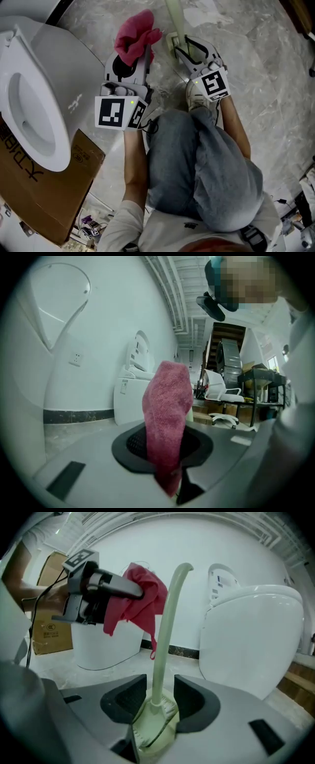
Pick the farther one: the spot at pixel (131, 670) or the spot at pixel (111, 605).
spot at pixel (131, 670)

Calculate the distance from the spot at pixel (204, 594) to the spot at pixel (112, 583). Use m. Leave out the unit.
0.834

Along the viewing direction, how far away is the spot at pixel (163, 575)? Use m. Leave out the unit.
0.729

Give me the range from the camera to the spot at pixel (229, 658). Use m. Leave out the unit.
0.239

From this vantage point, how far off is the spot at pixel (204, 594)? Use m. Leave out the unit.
0.644

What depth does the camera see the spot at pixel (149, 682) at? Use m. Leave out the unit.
0.332

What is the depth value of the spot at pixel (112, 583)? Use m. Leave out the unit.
0.112

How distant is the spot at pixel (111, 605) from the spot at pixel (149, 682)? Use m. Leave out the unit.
0.337

